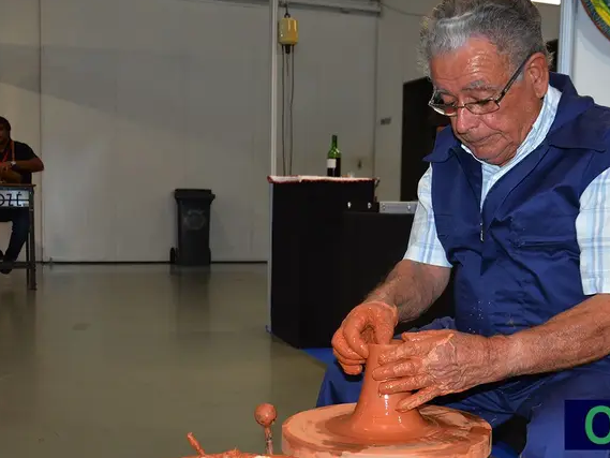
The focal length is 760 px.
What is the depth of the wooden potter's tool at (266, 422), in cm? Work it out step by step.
Edges: (269, 403), (265, 452)
Physical span across the view: about 7.3 cm
Apparent span = sqrt((269 - 265)^2 + (452 - 403)^2) = 49 px
Depth = focal length * physical span / apparent span = 760 * 7.3 / 49 = 113.2 cm
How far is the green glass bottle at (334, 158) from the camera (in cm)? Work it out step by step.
Edges: (334, 134), (333, 176)
Physical span across the view: about 29.3 cm
Apparent span = sqrt((334 - 333)^2 + (176 - 134)^2) = 42 px
Depth = focal length * physical span / apparent span = 760 * 29.3 / 42 = 530.2 cm
